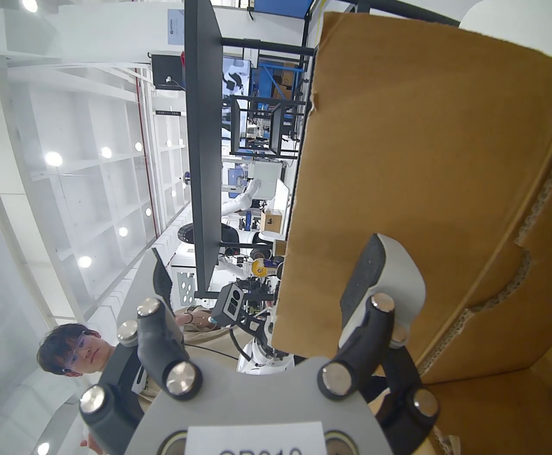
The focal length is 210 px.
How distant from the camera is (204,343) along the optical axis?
825 millimetres

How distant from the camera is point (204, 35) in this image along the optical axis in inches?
17.51

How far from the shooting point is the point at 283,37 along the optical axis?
10.108ft

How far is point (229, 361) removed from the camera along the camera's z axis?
76.3 cm

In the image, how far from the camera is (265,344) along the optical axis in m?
0.347

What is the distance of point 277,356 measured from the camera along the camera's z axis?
1.149 ft

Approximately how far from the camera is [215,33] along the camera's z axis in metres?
0.551

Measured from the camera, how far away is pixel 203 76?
46.7cm

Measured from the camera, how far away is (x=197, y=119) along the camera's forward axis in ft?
1.507
